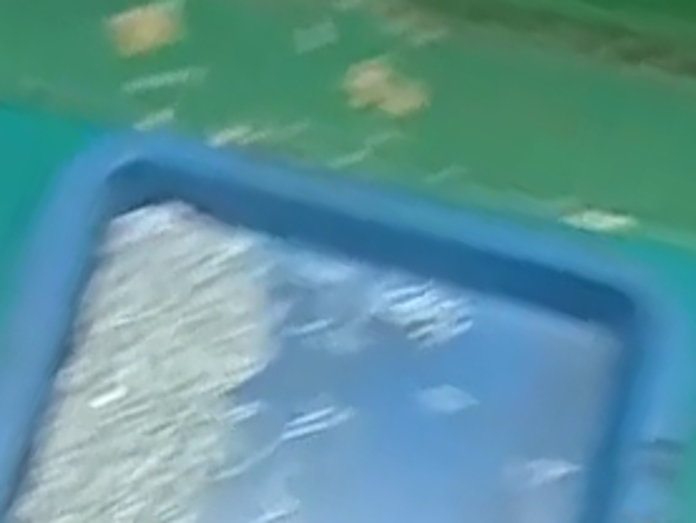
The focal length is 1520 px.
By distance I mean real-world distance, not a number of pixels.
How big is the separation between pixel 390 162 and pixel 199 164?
4.9cm

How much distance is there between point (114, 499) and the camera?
35.0 centimetres

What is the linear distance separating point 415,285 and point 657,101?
0.087 m

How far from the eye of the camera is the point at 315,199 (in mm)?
385

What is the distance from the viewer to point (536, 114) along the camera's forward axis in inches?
16.00

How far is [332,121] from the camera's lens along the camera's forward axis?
39.5 centimetres

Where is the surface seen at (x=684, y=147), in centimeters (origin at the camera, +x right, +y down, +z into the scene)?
(8.7, -2.9, 41.0)

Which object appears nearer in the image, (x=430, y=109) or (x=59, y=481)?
(x=59, y=481)

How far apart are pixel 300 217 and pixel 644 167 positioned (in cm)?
9.2

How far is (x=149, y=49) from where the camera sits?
39.3cm

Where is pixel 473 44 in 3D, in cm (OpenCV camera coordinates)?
(3.3, -5.7, 41.2)

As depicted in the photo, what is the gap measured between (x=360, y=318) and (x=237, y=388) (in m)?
0.035

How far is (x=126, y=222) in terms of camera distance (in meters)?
0.370

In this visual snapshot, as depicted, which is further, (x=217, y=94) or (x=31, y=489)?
(x=217, y=94)

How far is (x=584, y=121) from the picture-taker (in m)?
0.409

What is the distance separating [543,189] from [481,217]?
2.0 cm

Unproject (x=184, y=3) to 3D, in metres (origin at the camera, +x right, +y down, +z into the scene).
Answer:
(-0.043, -0.067, 0.401)

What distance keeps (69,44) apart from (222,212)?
0.198ft

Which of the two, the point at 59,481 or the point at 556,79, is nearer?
the point at 59,481

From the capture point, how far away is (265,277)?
1.231 feet

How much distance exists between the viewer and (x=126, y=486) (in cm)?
35.2
